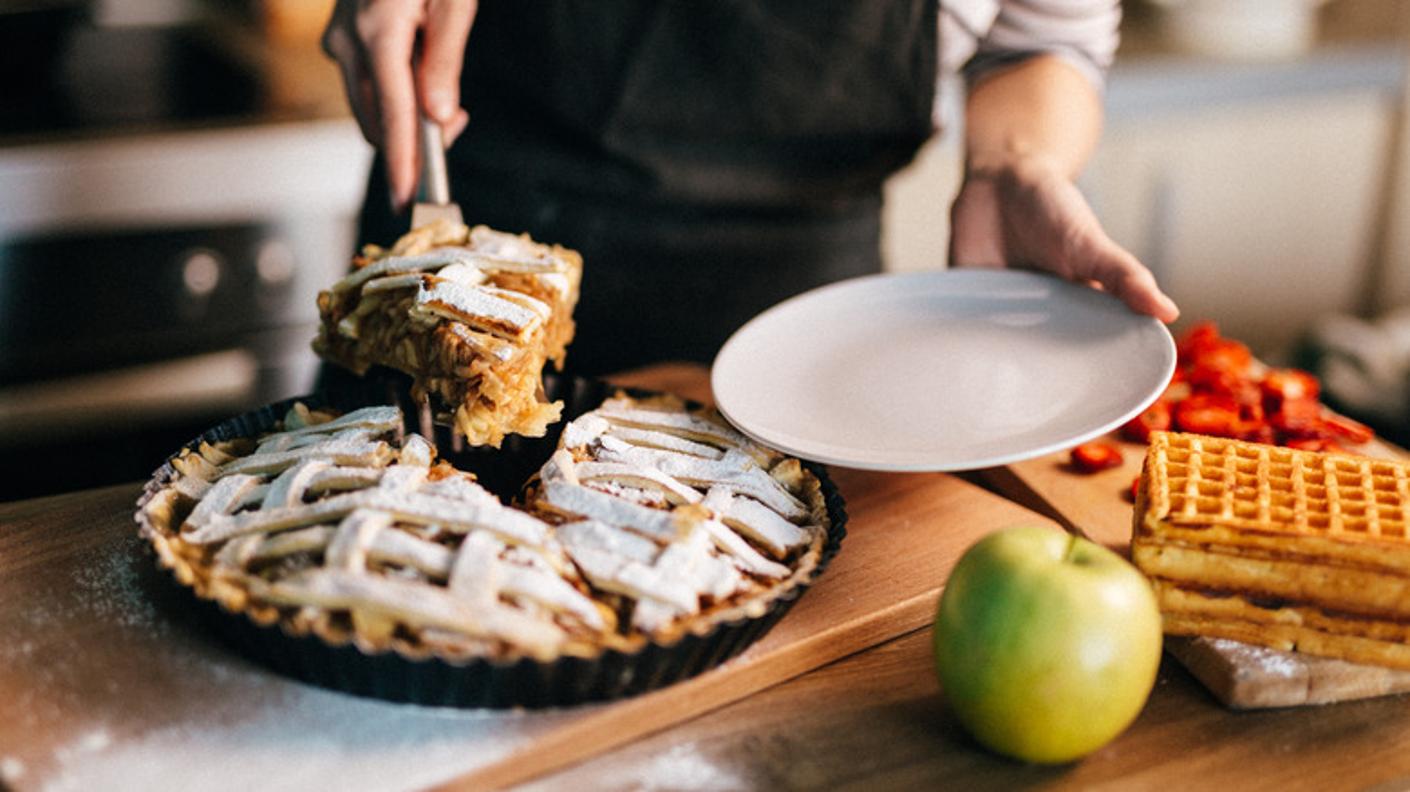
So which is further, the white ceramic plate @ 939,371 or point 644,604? white ceramic plate @ 939,371
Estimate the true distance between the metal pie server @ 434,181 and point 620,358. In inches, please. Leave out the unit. 6.7
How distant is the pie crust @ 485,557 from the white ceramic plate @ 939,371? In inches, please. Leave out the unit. 9.8
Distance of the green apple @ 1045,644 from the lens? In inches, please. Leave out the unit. 22.1
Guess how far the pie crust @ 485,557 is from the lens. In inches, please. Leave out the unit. 23.4
